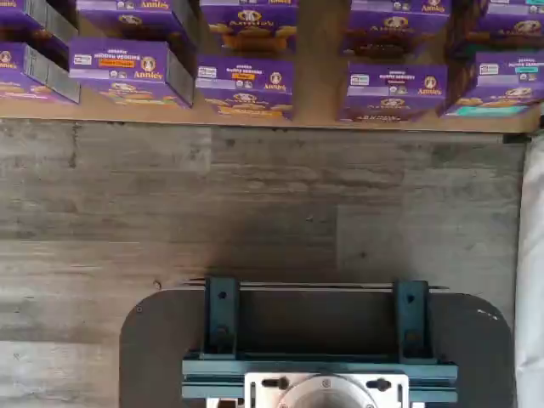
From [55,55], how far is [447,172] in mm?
757

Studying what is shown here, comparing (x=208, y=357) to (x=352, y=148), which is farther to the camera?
(x=352, y=148)

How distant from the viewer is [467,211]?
994 millimetres

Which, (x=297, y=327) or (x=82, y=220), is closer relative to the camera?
(x=297, y=327)

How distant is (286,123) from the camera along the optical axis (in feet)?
3.068

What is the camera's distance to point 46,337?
1.019 metres

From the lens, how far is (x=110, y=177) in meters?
1.015

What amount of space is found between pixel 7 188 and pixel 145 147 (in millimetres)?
286

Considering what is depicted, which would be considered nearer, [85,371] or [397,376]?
[397,376]

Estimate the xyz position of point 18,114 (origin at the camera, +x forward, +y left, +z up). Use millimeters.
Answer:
(973, 492, 186)

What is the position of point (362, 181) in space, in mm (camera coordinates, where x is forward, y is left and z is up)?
(1001, -163, 62)

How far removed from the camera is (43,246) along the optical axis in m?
1.019

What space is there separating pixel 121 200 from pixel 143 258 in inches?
4.85

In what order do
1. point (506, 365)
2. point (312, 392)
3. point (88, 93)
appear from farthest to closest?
point (88, 93)
point (506, 365)
point (312, 392)

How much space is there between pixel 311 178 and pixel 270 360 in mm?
472

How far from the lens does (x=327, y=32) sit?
928 mm

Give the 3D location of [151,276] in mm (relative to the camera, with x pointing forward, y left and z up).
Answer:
(1015, 252, -125)

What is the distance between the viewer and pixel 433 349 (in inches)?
24.06

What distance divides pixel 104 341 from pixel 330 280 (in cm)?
46.2

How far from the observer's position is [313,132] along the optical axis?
100.4 cm

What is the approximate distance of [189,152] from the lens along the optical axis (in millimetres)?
1010

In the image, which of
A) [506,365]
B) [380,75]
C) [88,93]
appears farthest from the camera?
[88,93]

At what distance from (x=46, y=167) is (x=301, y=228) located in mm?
516
